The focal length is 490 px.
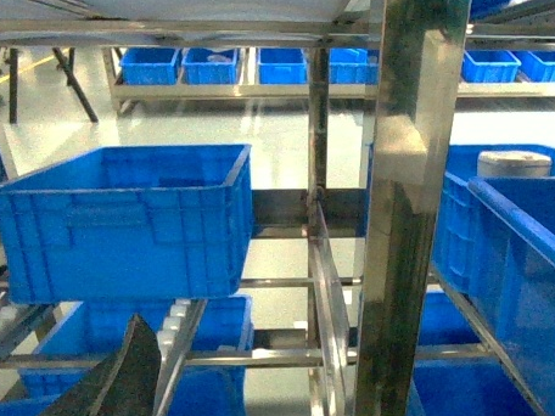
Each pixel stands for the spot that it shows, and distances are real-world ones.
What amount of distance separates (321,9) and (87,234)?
0.448 metres

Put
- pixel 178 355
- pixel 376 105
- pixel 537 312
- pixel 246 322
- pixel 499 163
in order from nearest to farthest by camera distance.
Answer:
pixel 376 105, pixel 537 312, pixel 178 355, pixel 499 163, pixel 246 322

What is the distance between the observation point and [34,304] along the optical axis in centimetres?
73.0

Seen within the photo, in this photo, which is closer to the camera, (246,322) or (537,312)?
(537,312)

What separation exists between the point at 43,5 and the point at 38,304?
494mm

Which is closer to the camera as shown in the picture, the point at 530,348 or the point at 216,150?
the point at 530,348

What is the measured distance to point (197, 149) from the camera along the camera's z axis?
1048 mm

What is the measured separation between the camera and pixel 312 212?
102.8 cm

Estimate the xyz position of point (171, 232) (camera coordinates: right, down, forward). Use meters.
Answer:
(-0.141, 0.034, 0.671)

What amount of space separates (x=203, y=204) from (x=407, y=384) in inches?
16.22

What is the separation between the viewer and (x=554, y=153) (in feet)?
3.151

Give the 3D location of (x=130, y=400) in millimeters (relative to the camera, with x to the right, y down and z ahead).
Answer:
(-26, 34, 88)

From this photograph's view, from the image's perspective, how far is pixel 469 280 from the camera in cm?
65.1

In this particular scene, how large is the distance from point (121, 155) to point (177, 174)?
0.118 m

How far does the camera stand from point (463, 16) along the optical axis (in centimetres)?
21.9

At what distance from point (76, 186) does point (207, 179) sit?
0.822ft

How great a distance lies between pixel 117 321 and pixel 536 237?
1060 millimetres

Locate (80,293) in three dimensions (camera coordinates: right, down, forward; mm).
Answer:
(-270, 120, 702)

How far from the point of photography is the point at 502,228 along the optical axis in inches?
21.08

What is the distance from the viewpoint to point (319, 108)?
97.7 cm

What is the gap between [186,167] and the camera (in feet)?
3.434

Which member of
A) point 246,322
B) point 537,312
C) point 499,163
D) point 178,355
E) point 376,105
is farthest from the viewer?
point 246,322

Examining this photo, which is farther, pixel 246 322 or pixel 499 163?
pixel 246 322
